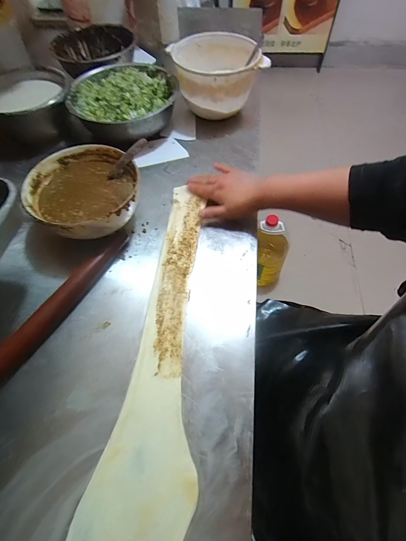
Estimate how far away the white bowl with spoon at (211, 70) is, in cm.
61.5
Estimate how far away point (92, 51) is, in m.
0.696
